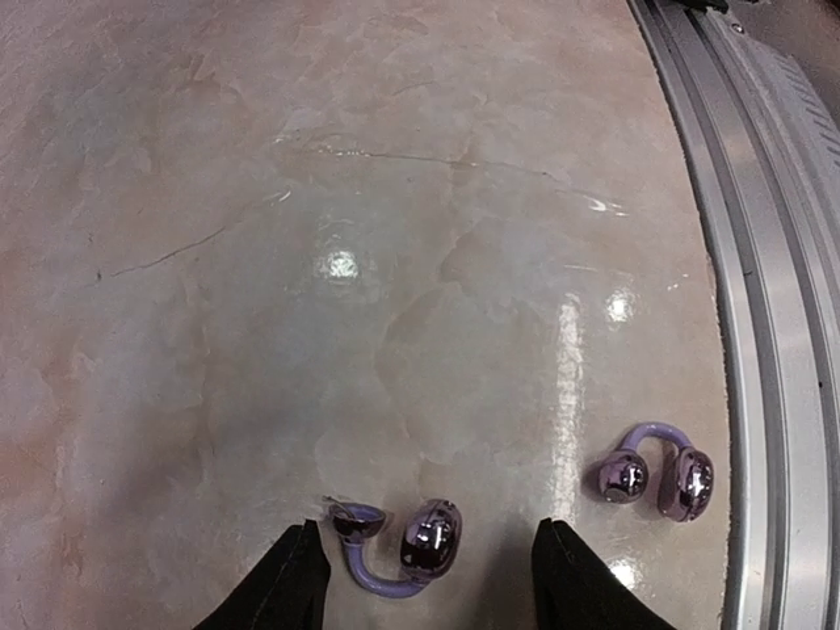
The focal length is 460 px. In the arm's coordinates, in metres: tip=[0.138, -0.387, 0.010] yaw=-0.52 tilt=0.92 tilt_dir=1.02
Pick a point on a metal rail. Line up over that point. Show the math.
Metal rail: at (761, 263)
Going straight down, the gripper lands at: (427, 545)
Offset right in the picture ≈ 0.124 m
Offset up in the picture ≈ 0.079 m
Picture right, in the arm's axes = (cos(yaw), sin(yaw)) = (cos(-0.52), sin(-0.52)) = (0.868, -0.497)
Picture up, in the arm's axes = (-sin(yaw), cos(yaw)) = (0.497, 0.868)
Move = offset right * picture right + offset up * picture up = 0.124 * (0.868, -0.497) + 0.079 * (0.497, 0.868) = (0.147, 0.007) m
Target = tip + move = (0.138, -0.387) + (0.147, 0.007) = (0.285, -0.380) m
Length of the move = sqrt(0.147^2 + 0.007^2) = 0.147 m
Lined up to begin with (within 0.02 m)? 0.147 >= 0.02, so no
